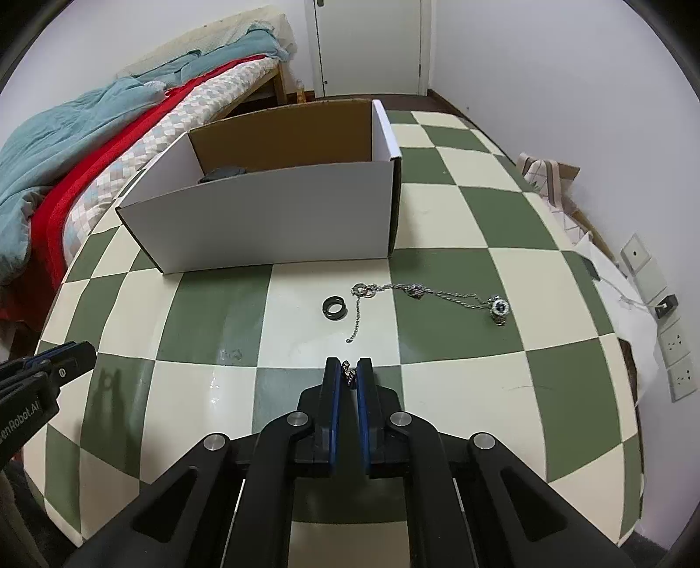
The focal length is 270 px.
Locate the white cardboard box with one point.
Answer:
(271, 227)

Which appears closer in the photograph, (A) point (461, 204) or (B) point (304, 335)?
(B) point (304, 335)

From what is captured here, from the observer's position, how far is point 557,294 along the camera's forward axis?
0.479 feet

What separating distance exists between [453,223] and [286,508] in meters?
0.196

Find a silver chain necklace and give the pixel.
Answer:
(420, 292)

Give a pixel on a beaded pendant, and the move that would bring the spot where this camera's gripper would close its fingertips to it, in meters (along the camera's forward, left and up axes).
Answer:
(499, 308), offset (0.007, -0.085, 0.030)

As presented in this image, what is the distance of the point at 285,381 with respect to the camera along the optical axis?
12.8 centimetres

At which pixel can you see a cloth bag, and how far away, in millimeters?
[547, 175], 512 millimeters

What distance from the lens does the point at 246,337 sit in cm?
14.2

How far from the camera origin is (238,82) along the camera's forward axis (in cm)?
77.5

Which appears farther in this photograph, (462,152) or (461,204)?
(462,152)

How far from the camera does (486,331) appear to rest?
13.6 centimetres

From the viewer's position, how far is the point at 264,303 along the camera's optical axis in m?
0.154

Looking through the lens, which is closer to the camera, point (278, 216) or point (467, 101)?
point (278, 216)

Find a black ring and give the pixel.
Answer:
(334, 307)

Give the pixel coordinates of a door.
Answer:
[372,44]

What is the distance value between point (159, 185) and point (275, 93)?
2133mm

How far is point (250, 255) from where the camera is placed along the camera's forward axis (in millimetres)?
163

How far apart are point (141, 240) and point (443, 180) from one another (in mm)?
250

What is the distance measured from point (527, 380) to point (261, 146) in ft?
0.868

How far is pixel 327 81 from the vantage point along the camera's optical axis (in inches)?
63.51

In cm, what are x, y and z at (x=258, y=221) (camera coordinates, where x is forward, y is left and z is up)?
(14.0, 5.0, 4.2)

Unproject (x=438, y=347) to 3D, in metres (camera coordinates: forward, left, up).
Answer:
(0.134, -0.047, -0.026)
